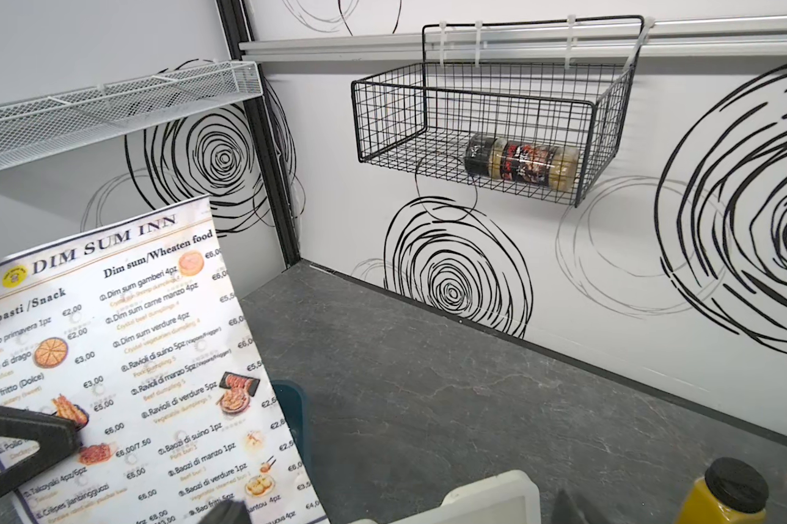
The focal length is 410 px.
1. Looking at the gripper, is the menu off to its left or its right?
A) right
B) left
B
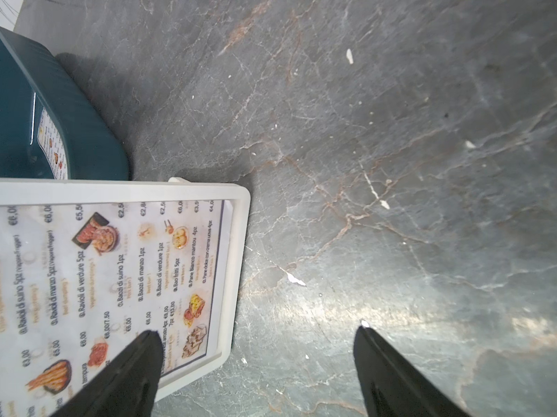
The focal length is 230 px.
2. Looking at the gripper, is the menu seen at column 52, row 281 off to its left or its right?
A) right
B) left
B
